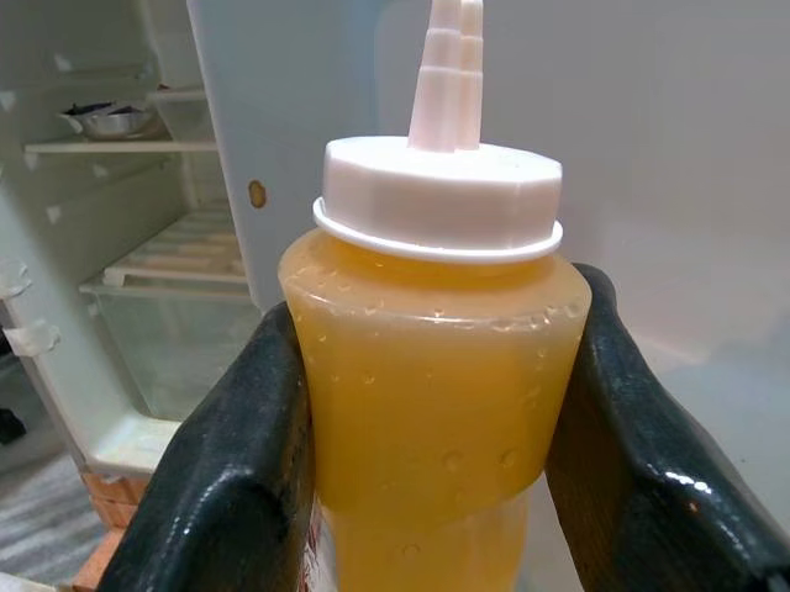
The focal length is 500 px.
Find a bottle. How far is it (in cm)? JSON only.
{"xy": [437, 307], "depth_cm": 5.9}
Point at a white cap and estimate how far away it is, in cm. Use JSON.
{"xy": [435, 194], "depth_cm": 5.8}
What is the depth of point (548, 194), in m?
0.064
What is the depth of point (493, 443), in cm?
6.7
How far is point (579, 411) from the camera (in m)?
0.067
